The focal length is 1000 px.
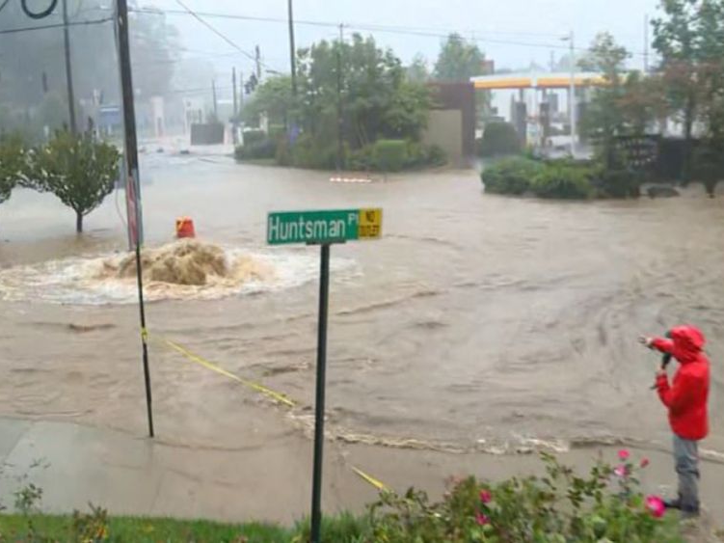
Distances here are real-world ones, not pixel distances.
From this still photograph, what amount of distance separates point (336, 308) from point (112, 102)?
83.1ft

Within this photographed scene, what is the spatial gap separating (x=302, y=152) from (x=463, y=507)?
160 feet

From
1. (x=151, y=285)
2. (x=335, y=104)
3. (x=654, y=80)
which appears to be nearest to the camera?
(x=151, y=285)

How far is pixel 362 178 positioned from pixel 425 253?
23310 mm

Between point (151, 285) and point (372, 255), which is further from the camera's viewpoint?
point (372, 255)

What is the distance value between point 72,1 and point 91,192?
367 inches

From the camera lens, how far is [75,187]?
2482 cm

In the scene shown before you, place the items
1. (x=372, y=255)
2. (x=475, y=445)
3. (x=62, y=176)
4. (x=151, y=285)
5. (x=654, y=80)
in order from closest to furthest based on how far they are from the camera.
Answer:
(x=475, y=445)
(x=151, y=285)
(x=372, y=255)
(x=62, y=176)
(x=654, y=80)

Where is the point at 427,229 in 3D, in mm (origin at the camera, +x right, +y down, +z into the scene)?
(1632, -1058, 25124)

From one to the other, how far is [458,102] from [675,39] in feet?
73.1

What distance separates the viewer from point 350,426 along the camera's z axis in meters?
8.96

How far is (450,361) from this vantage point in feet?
38.7

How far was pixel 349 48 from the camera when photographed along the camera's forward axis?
52.2 meters

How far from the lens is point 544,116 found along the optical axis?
2157 inches

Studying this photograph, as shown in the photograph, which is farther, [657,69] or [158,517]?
[657,69]

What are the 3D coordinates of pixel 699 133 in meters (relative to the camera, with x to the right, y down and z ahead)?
(11.20, -4.58, 33.81)

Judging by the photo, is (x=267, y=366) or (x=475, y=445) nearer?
(x=475, y=445)

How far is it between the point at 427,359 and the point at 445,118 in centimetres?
4353

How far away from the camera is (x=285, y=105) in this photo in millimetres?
56100

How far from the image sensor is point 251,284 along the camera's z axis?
1716 centimetres

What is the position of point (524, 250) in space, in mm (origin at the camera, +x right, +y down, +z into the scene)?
(3395, -442, 21093)

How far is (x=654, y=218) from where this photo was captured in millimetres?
26708

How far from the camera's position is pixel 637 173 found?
34084mm
